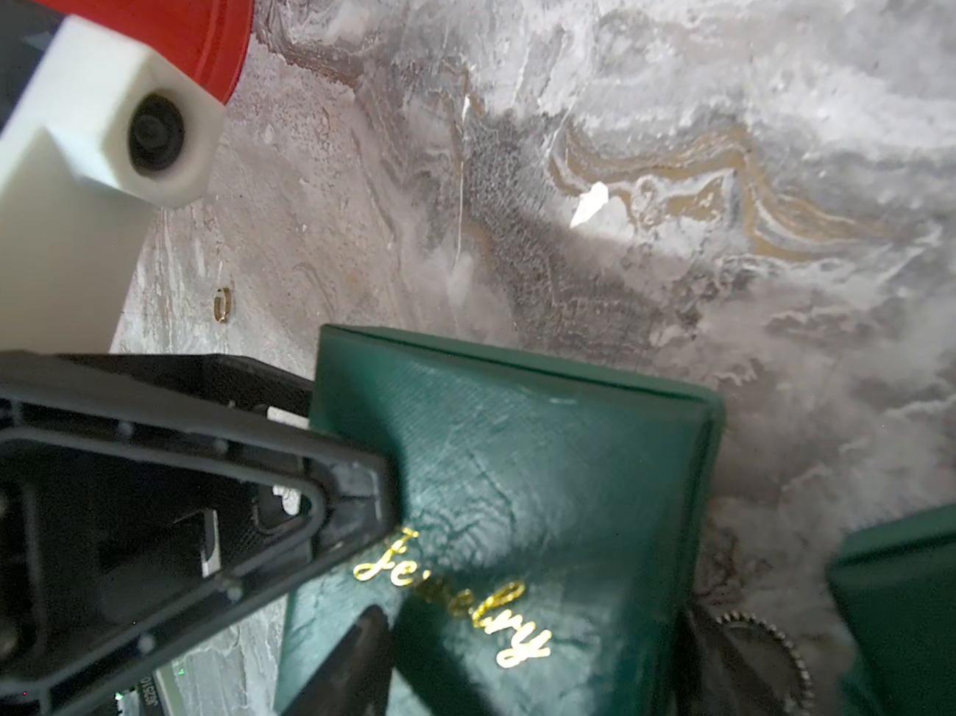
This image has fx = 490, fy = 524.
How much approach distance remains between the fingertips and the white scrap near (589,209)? 6.7 centimetres.
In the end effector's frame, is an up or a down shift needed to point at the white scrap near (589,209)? Up.
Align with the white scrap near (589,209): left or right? Right.
